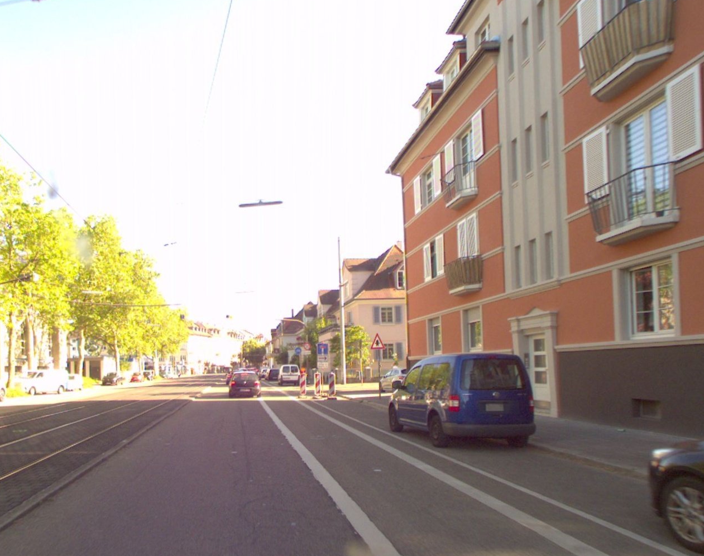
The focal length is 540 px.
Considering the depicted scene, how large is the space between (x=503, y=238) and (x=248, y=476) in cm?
1313

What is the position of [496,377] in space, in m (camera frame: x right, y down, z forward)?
(2.54, 1.87, 10.77)

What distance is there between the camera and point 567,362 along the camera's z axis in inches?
581

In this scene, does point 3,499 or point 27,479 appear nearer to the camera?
point 3,499

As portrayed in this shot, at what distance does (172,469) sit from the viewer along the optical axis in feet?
24.5

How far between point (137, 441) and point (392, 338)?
38.1m

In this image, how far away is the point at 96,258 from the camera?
153ft

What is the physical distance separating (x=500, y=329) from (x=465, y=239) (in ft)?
12.9

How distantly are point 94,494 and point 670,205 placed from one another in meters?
11.5

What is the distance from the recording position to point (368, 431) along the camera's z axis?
12907mm

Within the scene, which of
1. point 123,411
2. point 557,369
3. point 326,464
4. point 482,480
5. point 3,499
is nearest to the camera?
point 3,499

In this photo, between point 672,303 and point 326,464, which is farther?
point 672,303

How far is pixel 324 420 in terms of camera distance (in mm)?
15631

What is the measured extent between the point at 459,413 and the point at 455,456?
1104 millimetres

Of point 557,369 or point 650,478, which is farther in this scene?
point 557,369

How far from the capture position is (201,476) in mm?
7079

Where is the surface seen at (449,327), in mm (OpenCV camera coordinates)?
(3489, 1964, 22192)

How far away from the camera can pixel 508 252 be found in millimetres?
17890

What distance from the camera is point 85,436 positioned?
1054 cm

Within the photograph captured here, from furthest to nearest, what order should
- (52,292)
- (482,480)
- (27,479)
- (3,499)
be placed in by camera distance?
(52,292) → (482,480) → (27,479) → (3,499)

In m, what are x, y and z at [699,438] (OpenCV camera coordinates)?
(2.83, 1.38, 5.18)

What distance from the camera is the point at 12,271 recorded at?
3328cm

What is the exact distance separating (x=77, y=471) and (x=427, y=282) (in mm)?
19007
